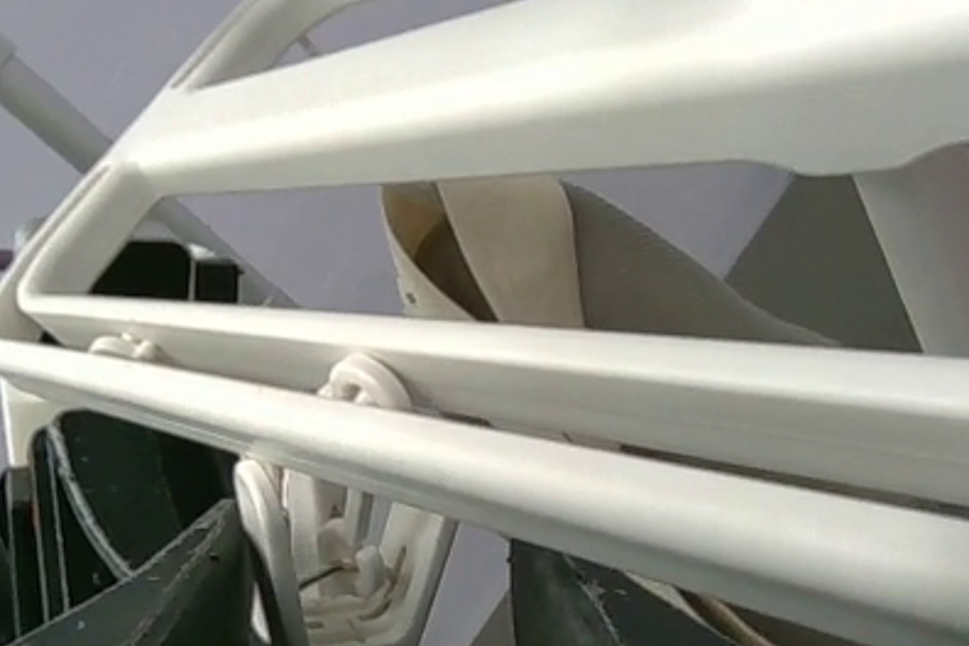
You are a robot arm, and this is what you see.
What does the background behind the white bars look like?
Mostly plain, pale greyish purple
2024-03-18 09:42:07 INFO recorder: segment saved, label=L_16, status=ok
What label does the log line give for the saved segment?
L_16
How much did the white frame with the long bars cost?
I can't tell the frame's price from the photo.
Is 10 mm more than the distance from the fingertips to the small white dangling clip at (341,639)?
No
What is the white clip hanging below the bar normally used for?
Gripping and holding up items
